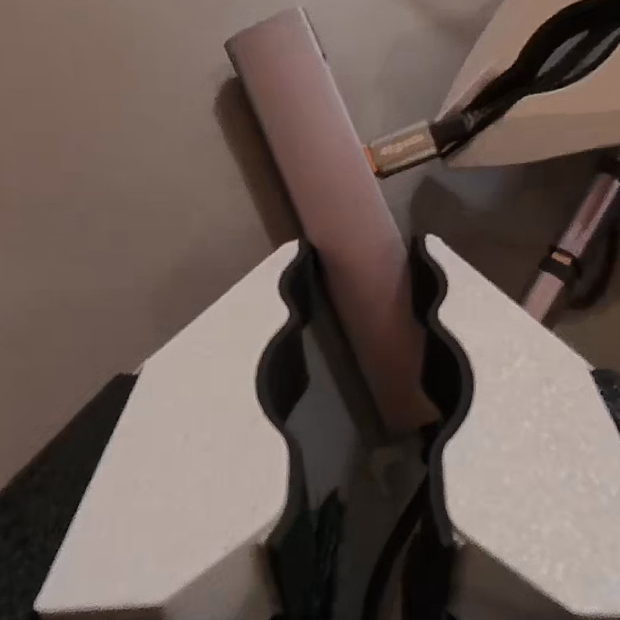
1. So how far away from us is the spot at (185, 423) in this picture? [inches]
3.4
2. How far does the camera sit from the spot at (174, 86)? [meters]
0.163
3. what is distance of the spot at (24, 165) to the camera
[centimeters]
15.4
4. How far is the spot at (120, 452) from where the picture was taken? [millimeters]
83
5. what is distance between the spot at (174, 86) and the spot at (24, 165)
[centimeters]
4.1
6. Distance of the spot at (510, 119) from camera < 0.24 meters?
yes
